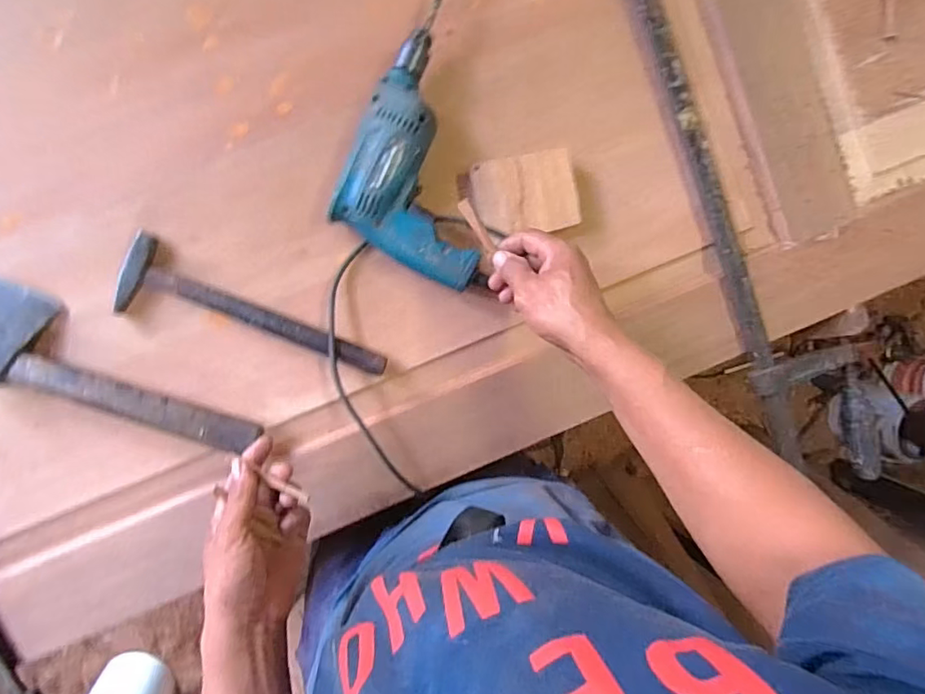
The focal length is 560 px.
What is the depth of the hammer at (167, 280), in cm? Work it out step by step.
Edges: (115, 293), (387, 360)
Physical span across the view ≈ 30.1 cm
Span in the image = √((387 − 115)² + (360 − 293)²) = 280 px
Distance from the camera = focal length × physical span / span in the image = 560 × 30.1 / 280 = 60.2 cm
